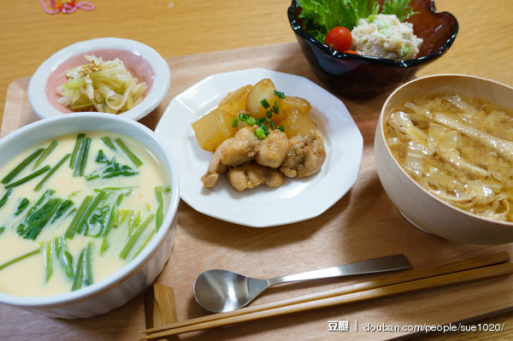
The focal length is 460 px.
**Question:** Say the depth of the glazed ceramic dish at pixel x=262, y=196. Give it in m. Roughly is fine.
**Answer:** ~0.32 metres

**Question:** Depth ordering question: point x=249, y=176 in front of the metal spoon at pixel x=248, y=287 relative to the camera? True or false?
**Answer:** false

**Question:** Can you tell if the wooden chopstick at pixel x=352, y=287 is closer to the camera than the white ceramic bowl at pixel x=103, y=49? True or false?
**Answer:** true

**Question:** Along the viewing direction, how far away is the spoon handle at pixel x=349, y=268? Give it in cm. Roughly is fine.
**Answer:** ~28 centimetres

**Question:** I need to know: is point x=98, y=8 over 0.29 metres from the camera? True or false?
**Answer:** true

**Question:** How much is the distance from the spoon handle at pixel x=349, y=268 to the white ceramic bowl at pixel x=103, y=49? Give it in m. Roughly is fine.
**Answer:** ~0.26 metres

